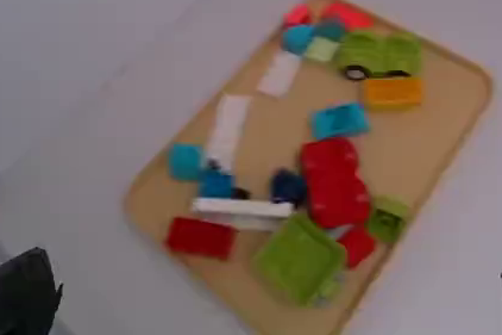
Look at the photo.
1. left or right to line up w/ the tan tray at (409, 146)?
right
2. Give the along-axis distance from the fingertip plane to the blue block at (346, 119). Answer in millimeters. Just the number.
384
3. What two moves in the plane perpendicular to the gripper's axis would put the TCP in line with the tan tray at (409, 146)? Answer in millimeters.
right by 144 / down by 195
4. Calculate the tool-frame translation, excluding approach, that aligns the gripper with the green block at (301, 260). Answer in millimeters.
right by 20 / down by 250
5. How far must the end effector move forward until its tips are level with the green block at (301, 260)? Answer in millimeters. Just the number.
255
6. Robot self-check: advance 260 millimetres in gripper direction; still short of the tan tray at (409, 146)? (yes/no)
yes
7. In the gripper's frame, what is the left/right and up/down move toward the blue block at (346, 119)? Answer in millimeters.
right by 74 / down by 170
